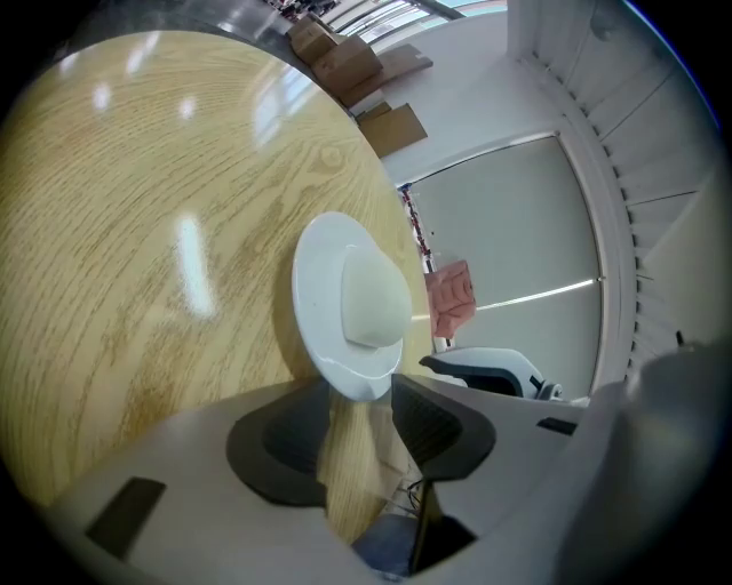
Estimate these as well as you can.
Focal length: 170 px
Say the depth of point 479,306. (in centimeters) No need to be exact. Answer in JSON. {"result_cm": 173}
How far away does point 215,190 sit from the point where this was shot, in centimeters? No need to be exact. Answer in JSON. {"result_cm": 6}
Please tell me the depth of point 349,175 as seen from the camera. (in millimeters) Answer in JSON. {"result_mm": 191}
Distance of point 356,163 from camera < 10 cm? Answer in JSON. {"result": false}
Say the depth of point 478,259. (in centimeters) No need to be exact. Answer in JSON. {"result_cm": 165}
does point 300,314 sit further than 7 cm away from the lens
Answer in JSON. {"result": true}
